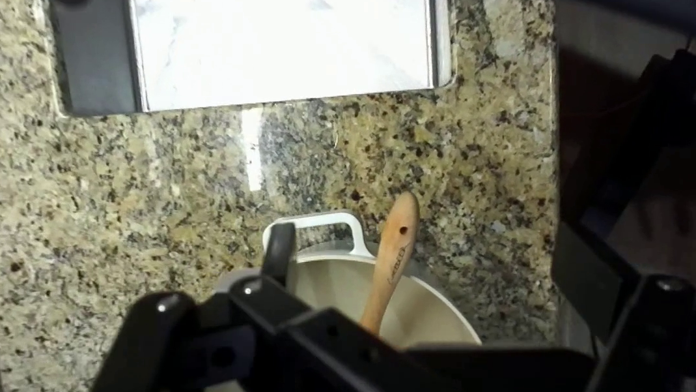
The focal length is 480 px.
Q: What's the range from the camera to the point at (x=267, y=130)? Use centimetres.
A: ~46.4 cm
Q: The point at (x=486, y=95) — depth? Use centimetres.
A: ~43.8 cm
Q: The point at (x=659, y=167) — depth? Use centimetres.
A: ~124.0 cm
Q: How far does the camera sit from the point at (x=52, y=347)? Use centimetres.
A: ~52.6 cm
Q: Tell me how far into the scene the point at (x=348, y=64) sits, measured from the camera. Use centimetres.
A: ~45.2 cm
Q: Quick one: depth of the point at (x=579, y=16)? Use centimetres.
A: ~122.1 cm
Q: what is distance of the point at (x=38, y=235) to the camera
Use centimetres.
A: ~50.7 cm
